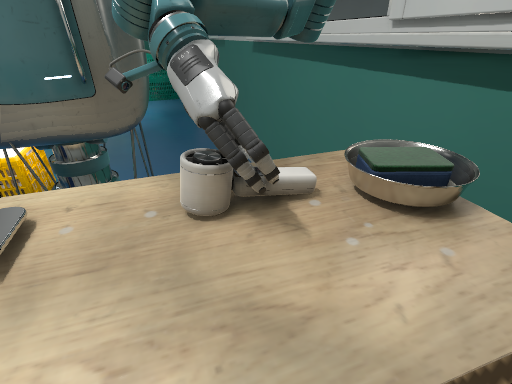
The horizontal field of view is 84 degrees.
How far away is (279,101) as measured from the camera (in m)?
1.73

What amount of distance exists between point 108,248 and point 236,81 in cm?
255.3

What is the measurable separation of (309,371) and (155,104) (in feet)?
16.42

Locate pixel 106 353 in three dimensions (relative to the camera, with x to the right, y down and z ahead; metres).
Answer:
(-0.097, 0.104, 0.183)

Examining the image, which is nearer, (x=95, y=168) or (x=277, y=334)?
(x=277, y=334)

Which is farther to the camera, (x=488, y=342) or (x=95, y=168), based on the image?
(x=95, y=168)

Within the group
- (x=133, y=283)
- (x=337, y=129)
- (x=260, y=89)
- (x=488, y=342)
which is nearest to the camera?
(x=488, y=342)

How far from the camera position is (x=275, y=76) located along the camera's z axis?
1724 millimetres

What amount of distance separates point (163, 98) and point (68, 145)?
15.476 ft

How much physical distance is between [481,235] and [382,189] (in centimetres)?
10.3

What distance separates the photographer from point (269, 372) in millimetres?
171

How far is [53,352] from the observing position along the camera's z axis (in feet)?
0.60

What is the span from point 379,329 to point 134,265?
0.20 metres

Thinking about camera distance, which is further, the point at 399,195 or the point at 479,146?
the point at 479,146

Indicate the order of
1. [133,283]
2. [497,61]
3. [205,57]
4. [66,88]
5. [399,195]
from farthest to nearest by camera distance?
[497,61], [66,88], [399,195], [205,57], [133,283]

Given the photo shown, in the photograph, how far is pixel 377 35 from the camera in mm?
822

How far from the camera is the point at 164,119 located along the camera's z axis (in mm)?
3791

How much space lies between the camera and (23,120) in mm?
495

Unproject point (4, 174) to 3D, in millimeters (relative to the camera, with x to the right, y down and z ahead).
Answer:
(-1507, -105, 1694)

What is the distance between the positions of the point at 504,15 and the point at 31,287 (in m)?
0.98

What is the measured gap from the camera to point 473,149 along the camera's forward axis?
2.209 feet

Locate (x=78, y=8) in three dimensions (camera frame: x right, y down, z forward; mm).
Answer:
(-290, -299, 461)

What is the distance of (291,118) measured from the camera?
1.60 m
